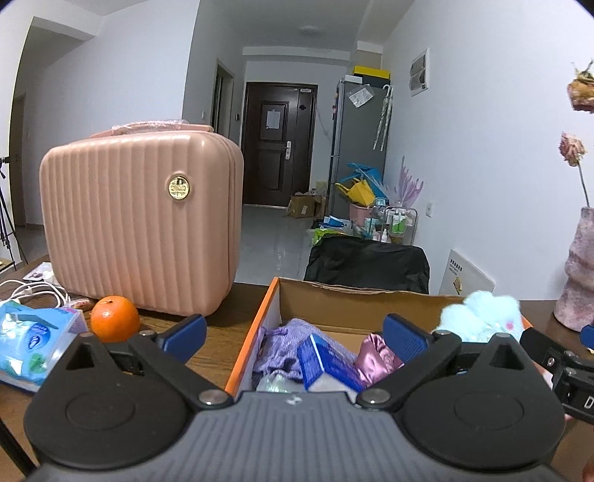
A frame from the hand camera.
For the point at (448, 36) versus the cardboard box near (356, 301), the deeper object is the point at (448, 36).
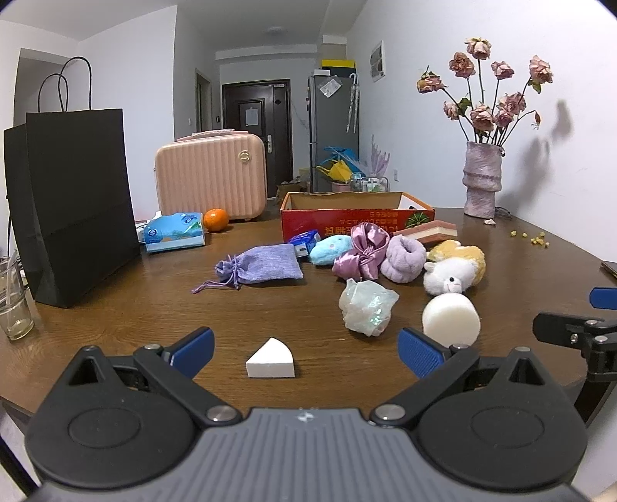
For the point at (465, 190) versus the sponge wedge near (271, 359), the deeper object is the point at (465, 190).
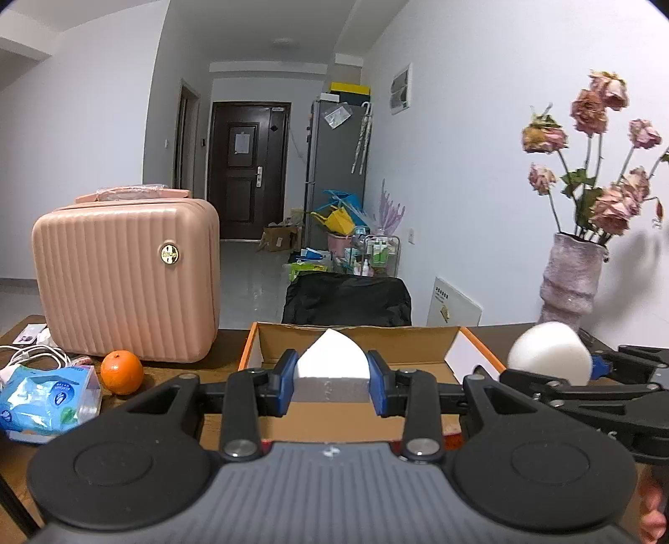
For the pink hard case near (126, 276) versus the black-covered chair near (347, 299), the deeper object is the black-covered chair.
